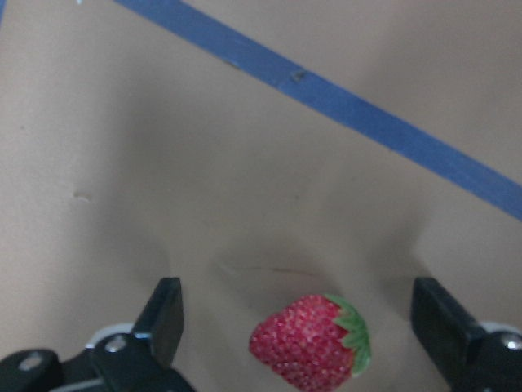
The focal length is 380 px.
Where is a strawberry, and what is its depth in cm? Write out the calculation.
Location: (314, 343)
Edges: (273, 370), (360, 316)
Size in the image = √((360 - 273)² + (370 - 316)²) = 102 px
Actual size ≈ 3.5 cm
Distance = focal length × actual size / size in the image = 380 × 3.5 / 102 = 13.0 cm
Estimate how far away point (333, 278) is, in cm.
14.0
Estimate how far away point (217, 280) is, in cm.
14.5
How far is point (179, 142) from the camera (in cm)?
13.2
